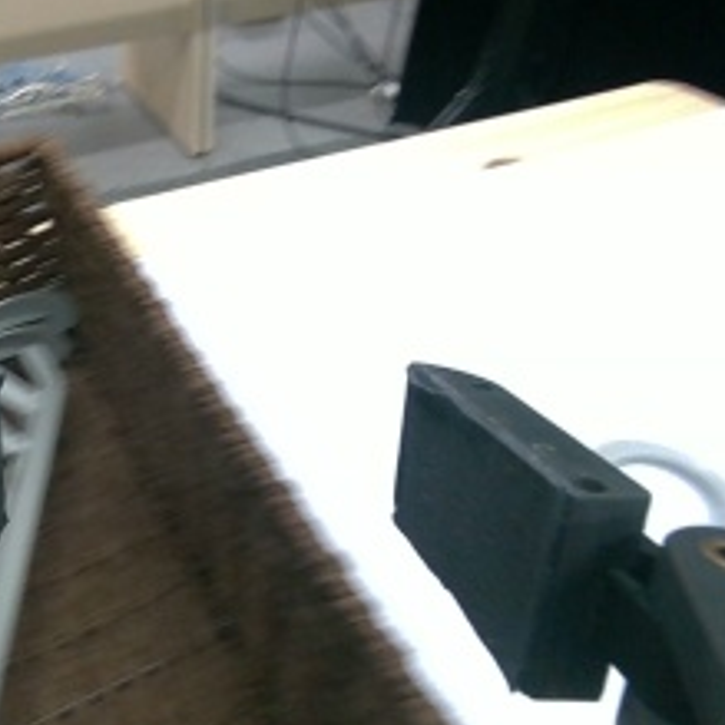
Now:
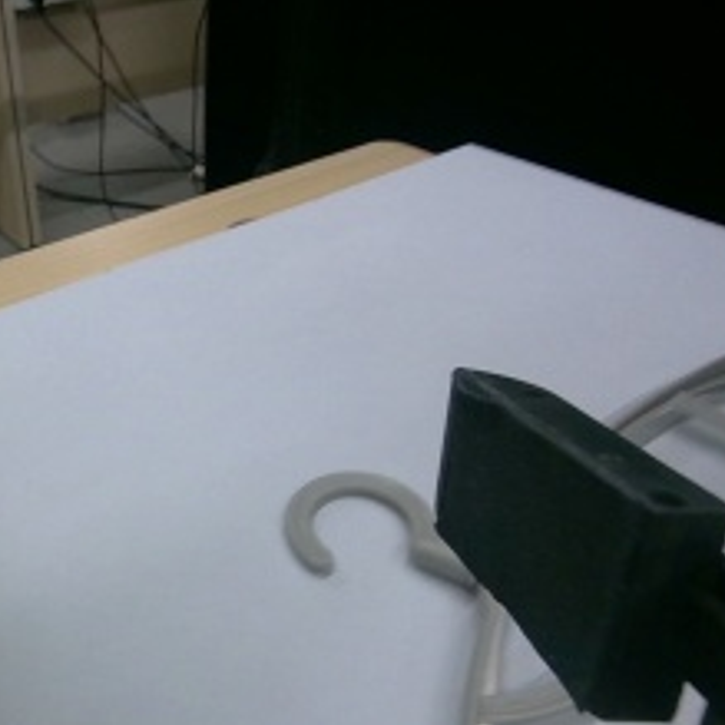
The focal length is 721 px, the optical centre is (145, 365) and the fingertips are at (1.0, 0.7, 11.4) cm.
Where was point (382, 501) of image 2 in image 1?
[683, 473]
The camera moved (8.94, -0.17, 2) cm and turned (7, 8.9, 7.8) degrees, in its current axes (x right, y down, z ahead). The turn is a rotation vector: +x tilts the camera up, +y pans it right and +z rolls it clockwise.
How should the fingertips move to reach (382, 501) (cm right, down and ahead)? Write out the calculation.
Match in image 1: (683, 473)
Lens distortion: small
Without the rotation = (683, 473) rotated by (-7, -8.9, -7.8) degrees = (548, 488)
Disparity in x = 548 − 382 = 166 px
Pixels from centre = 548 − 145 = 403 px
Depth = (focal length × move right − pixels from centre × move ahead) ÷ disparity = (721 × 8.94 − 403 × 2) ÷ 166 = (6445.74 − 806) ÷ 166 = 5639.74 ÷ 166 = 34.0 cm
Right of the camera = (x − centre x) × depth ÷ focal length = (382 − 145) × 34.0 ÷ 721 = 11.2 cm
Down from the camera = (y − centre y) × depth ÷ focal length = (501 − 365) × 34.0 ÷ 721 = 6.4 cm
From the fingertips = (right, down, depth) − fingertips = (11.2, 6.4, 34.0) − (1.0, 0.7, 11.4) = (10.2, 5.7, 22.6) cm
Would closing now pinch that exact spot? no
